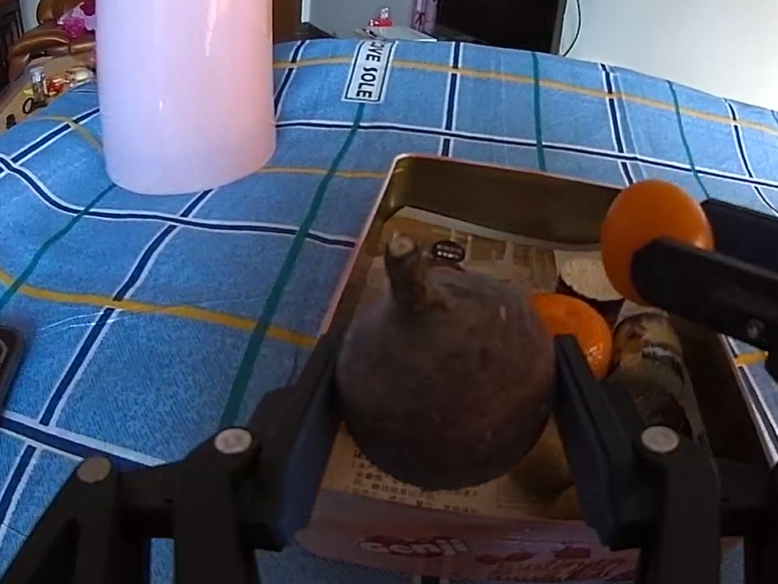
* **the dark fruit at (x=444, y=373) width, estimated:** 0.044 m
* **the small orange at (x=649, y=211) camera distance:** 0.129 m
